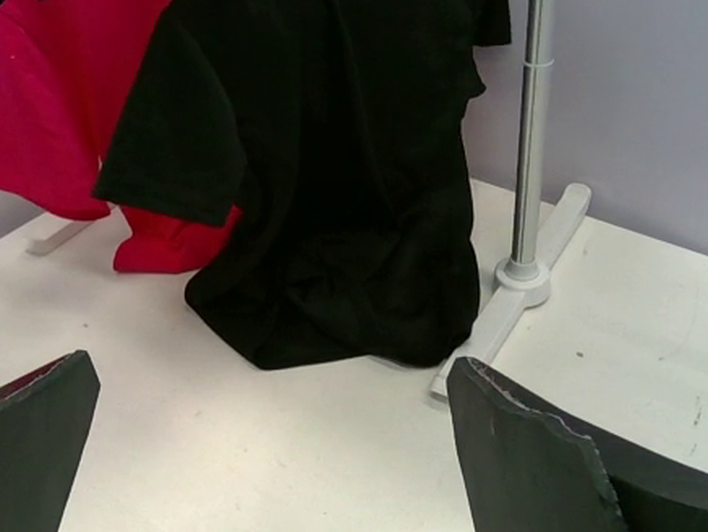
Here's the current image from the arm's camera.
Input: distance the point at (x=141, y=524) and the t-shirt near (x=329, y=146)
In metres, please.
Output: It's about 0.387 metres.
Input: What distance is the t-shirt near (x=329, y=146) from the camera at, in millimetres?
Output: Maybe 629 millimetres.
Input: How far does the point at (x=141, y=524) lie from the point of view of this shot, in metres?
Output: I'd say 0.510 metres.
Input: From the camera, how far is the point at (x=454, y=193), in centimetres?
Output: Maybe 74.2 centimetres.
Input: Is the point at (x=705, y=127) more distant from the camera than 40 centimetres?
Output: yes
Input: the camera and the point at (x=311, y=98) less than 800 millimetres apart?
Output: yes
